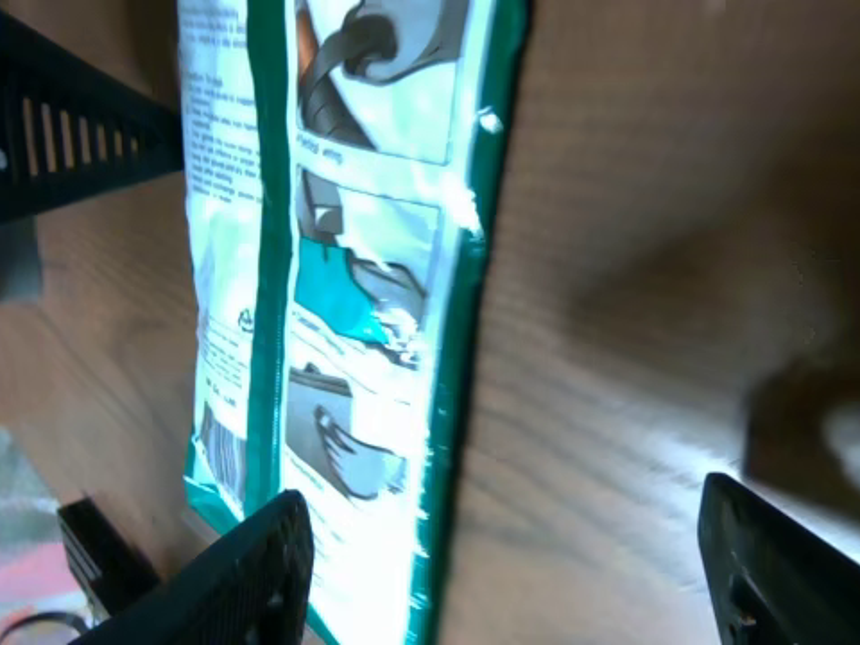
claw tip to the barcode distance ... 15.9 cm.
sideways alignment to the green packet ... Left by 3.5 cm.
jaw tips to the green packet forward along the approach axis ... 7.9 cm.
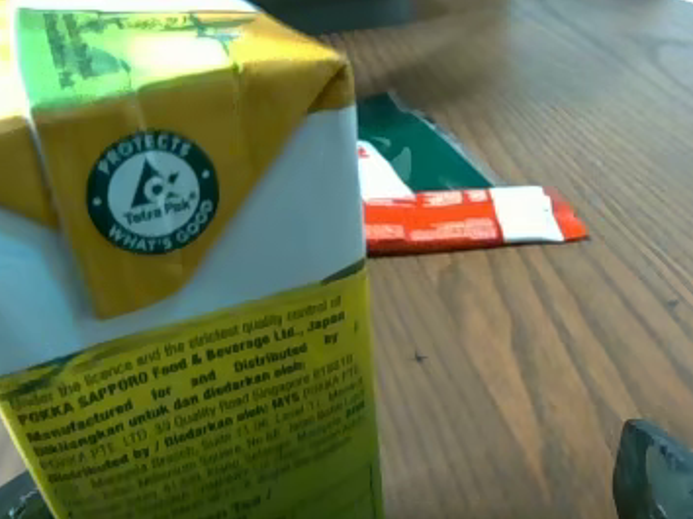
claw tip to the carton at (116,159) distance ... 6.4 cm.
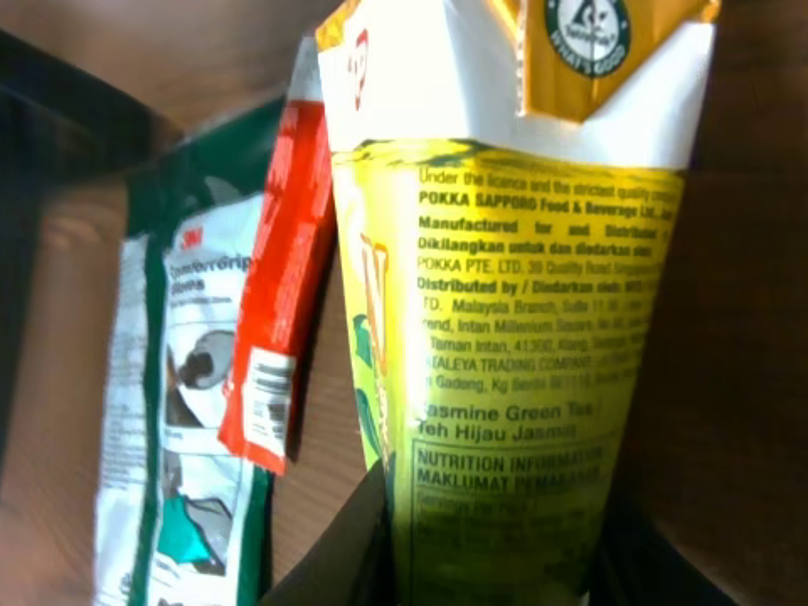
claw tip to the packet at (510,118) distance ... 6.7 cm.
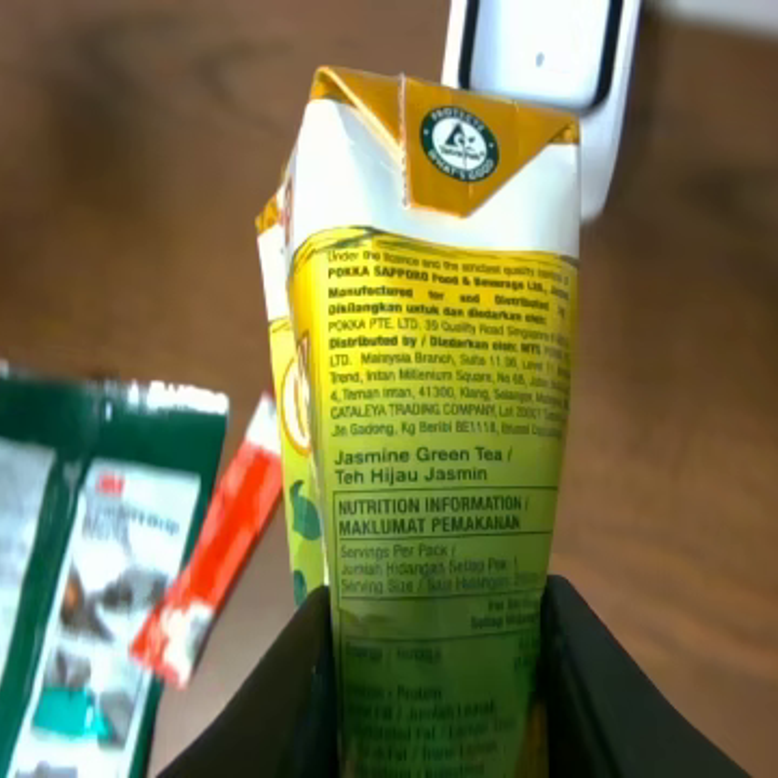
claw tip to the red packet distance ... 29.5 cm.
